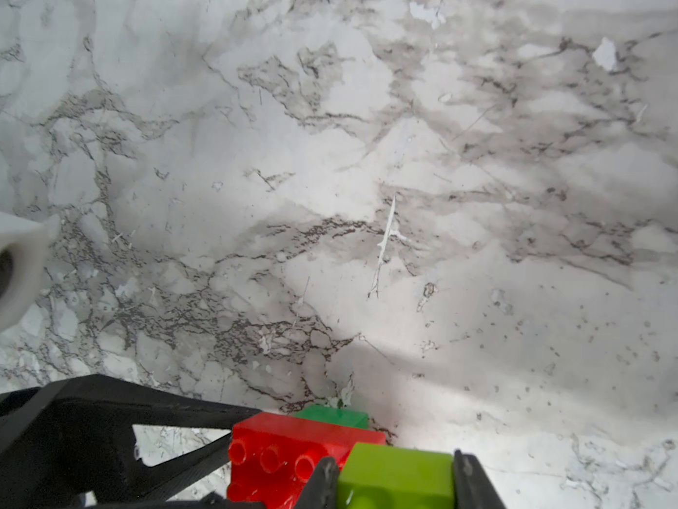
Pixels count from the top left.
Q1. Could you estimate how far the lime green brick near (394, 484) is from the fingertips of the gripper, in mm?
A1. 20 mm.

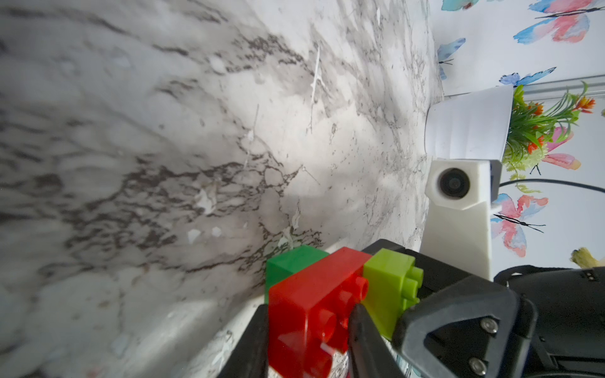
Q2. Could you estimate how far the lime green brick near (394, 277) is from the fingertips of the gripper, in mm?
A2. 42 mm.

